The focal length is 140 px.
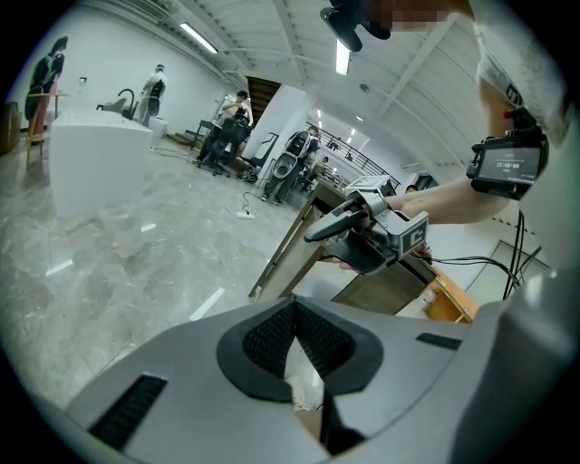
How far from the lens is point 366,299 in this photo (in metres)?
0.624

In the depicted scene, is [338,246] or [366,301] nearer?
[338,246]

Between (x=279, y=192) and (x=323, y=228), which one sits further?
(x=279, y=192)

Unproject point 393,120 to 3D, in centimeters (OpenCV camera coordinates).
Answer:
(215.5, -232.6, 203.0)

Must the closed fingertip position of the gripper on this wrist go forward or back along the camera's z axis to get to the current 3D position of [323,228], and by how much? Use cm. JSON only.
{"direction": "forward", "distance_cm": 10.9}

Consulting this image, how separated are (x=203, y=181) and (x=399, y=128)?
13.410 feet

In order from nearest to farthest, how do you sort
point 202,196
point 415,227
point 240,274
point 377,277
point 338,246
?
1. point 415,227
2. point 338,246
3. point 377,277
4. point 240,274
5. point 202,196

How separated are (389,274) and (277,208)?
214.0cm

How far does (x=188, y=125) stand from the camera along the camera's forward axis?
3012 millimetres

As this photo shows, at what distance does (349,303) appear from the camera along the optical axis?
65.2 centimetres

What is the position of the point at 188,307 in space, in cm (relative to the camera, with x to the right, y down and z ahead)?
(-51.2, 39.0, 52.9)

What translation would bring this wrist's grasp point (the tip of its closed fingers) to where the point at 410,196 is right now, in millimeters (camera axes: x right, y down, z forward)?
(195, -110, 77)

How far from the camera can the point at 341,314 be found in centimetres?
7.1

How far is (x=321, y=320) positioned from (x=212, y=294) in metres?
0.814

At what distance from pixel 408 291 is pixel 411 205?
2.211 feet

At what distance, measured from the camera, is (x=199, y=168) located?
2170mm

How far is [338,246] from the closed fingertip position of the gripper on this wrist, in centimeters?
14.2

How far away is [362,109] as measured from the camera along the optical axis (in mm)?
2352

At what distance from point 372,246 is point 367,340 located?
0.188 metres

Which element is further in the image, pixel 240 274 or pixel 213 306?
pixel 240 274

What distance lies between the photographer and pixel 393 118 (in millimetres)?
1976

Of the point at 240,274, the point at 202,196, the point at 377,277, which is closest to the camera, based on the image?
the point at 377,277

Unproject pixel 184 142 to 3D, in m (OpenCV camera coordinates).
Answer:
(-3.110, -2.506, 2.945)

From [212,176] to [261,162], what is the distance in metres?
1.590

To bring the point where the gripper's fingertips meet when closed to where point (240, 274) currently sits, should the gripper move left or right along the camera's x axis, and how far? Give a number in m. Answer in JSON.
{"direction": "left", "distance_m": 0.368}

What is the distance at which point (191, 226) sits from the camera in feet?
3.238

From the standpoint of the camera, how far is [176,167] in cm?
169.8
